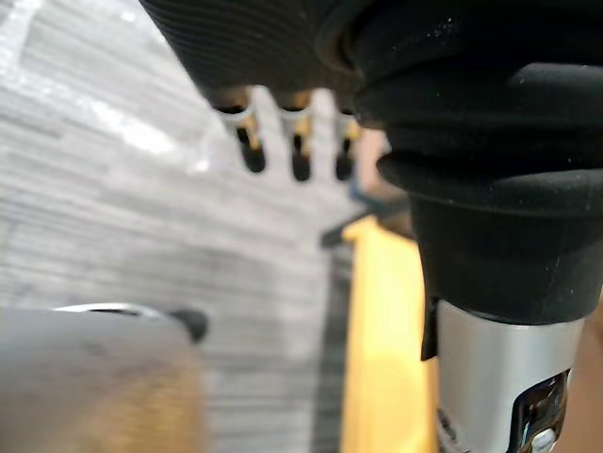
Seen from the camera, point [109, 78] lies at a depth of 525 millimeters.
Point [250, 44] lies at roughly 77 millimeters from the camera.
Point [515, 118] appears at a camera distance of 44 millimeters.
Looking through the camera, point [225, 161] is about 609 millimeters away.
From the lens, point [344, 58] is about 69 millimeters away.
The distance between the lens and point [441, 412] is 83 millimeters.
Seen from the camera, point [219, 243] lies at a depth of 558 millimeters.
